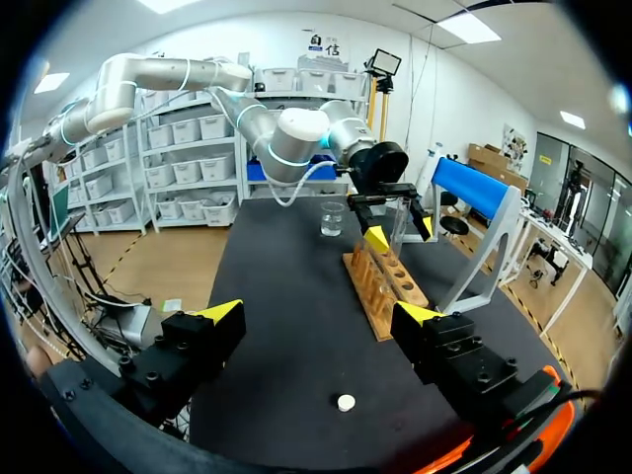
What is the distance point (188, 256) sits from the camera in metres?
1.644

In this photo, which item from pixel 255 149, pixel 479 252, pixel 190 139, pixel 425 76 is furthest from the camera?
pixel 425 76

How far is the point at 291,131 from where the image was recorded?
35.6 centimetres

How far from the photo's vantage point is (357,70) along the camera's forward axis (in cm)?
192.5

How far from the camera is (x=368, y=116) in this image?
165.5 centimetres

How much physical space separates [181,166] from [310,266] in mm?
1943

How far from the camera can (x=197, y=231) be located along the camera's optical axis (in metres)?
2.030

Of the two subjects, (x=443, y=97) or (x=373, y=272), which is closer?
(x=373, y=272)

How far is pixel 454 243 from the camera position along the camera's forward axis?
6.917ft

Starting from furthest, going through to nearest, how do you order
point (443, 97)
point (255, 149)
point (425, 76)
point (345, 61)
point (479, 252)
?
point (443, 97), point (425, 76), point (345, 61), point (255, 149), point (479, 252)

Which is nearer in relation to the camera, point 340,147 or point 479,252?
point 479,252

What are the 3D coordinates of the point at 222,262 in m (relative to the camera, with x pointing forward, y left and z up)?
(0.466, 0.238, -0.077)

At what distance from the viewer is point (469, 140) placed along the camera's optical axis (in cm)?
257.6

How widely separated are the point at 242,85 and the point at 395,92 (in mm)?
2380

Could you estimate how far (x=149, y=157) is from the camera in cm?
189.3

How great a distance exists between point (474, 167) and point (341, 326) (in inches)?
142.84

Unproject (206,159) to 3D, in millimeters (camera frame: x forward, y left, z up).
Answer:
(1696, 1080, 677)

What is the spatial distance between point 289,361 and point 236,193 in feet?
6.925

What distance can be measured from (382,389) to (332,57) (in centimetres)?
273.8

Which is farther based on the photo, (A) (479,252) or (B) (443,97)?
(B) (443,97)

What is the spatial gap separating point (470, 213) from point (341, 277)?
3.435m

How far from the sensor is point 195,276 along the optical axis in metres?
1.431

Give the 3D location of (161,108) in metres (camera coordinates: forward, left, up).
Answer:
(1.333, 1.568, 1.209)
